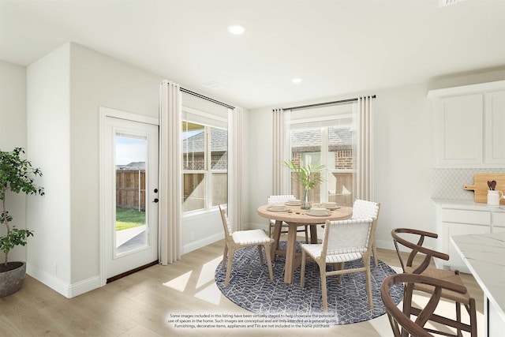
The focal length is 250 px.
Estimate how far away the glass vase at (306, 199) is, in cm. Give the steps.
Edges: (308, 189), (305, 209)
Physical size ≈ 28.6 cm
Size in pixels = √((308 − 305)² + (209 − 189)²) = 20 px
Depth = focal length × physical size ÷ size in pixels = 250 × 28.6 ÷ 20 = 357.5 cm
